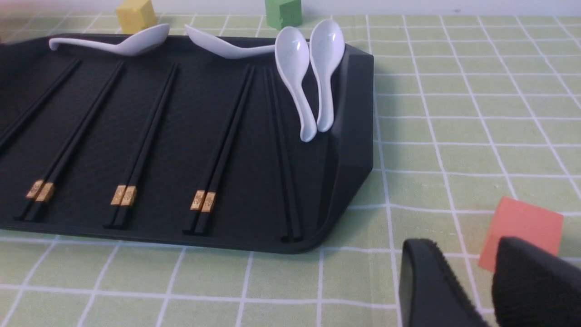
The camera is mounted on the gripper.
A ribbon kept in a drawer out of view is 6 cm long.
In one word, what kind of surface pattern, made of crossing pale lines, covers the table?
Grid
Tell me if the orange cube at (522,224) is nearer to the camera than 600 mm. Yes or no?
yes
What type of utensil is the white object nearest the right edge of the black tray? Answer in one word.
Spoon
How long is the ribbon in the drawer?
The ribbon is 6 cm long.
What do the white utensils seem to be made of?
Glossy ceramic or plastic
